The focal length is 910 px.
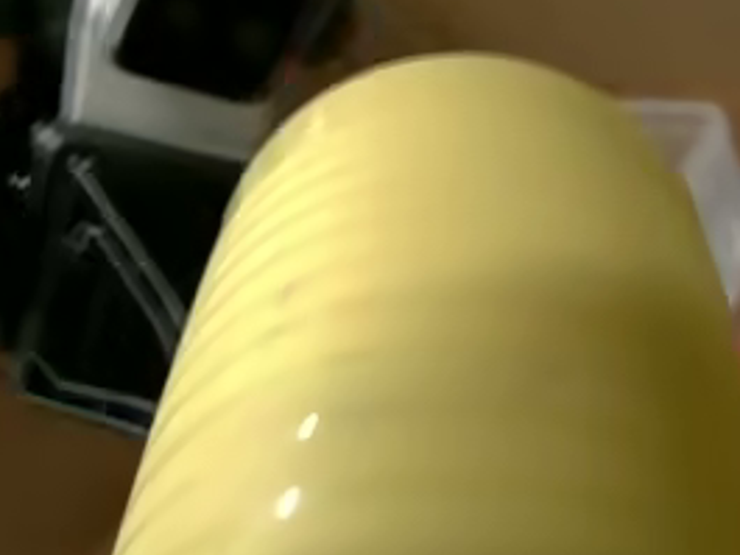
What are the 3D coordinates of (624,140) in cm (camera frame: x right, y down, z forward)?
(2.9, -1.6, 10.2)

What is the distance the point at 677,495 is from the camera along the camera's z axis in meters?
0.07

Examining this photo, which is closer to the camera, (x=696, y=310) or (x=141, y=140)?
(x=696, y=310)

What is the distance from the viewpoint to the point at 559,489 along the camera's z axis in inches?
2.48

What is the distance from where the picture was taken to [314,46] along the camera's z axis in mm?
229

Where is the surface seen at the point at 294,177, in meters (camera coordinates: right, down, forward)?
(-0.008, -0.011, 0.099)

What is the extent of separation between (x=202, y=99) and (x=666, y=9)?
0.56m

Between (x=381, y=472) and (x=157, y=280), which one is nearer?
(x=381, y=472)

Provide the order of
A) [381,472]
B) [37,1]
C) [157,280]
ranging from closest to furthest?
[381,472], [157,280], [37,1]

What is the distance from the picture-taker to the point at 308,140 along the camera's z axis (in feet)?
0.34

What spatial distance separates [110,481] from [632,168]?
3.090 ft

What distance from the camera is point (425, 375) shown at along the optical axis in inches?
2.73

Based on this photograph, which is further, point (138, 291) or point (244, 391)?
point (138, 291)

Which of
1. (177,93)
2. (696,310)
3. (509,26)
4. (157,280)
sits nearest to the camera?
(696,310)

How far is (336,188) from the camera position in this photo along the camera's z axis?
0.307ft

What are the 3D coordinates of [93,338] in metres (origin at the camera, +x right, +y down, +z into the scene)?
(-0.065, 0.015, 0.221)

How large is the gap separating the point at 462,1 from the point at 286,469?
2.986 feet

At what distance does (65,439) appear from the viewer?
933 millimetres

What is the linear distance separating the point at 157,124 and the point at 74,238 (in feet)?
0.12

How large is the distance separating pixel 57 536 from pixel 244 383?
97.1 cm

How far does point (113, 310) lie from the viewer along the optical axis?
0.711 ft

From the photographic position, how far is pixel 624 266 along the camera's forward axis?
0.08 meters

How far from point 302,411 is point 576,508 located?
0.072 feet
